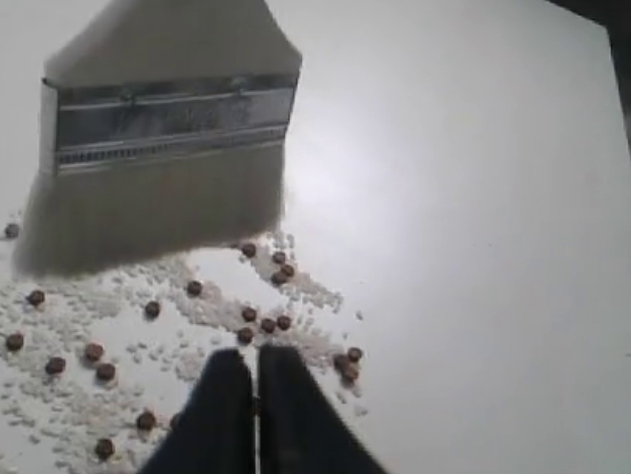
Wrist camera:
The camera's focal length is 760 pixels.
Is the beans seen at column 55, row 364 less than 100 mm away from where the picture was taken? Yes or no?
no
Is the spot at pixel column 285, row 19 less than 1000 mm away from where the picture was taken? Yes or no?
yes
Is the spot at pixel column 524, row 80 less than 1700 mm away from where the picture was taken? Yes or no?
yes
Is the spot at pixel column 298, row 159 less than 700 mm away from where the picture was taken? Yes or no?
yes
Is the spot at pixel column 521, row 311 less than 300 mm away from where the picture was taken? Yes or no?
no
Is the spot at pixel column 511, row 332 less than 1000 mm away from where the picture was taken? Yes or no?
yes
